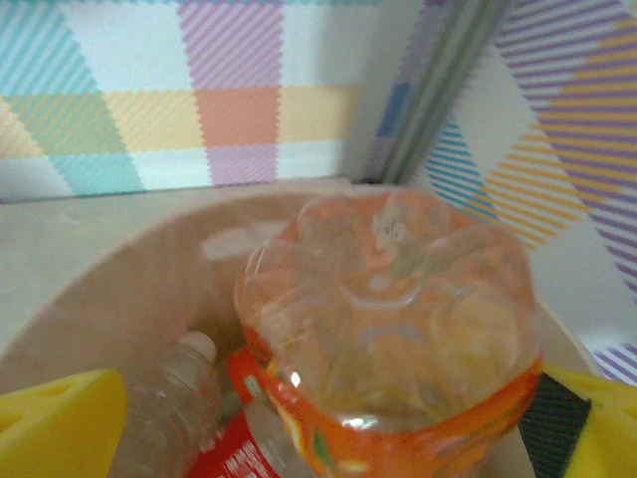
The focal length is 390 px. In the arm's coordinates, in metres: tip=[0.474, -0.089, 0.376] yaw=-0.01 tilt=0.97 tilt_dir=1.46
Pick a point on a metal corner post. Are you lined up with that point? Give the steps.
Metal corner post: at (438, 90)
Going straight down, the gripper lands at: (283, 425)
Offset right in the picture ≈ 0.156 m
Offset up in the picture ≈ 0.324 m
Picture right, in the arm's axes = (cos(yaw), sin(yaw)) = (cos(-0.01), sin(-0.01)) = (1.000, -0.010)
Picture up, in the arm's axes = (-sin(yaw), cos(yaw)) = (0.010, 1.000)
Move = offset right × picture right + offset up × picture up = 0.156 × (1.000, -0.010) + 0.324 × (0.010, 1.000) = (0.159, 0.322) m
New position = tip + move = (0.474, -0.089) + (0.159, 0.322) = (0.633, 0.233) m
Distance to move = √(0.159² + 0.322²) = 0.359 m
Lined up (within 0.02 m)? 0.359 ≥ 0.02, so no
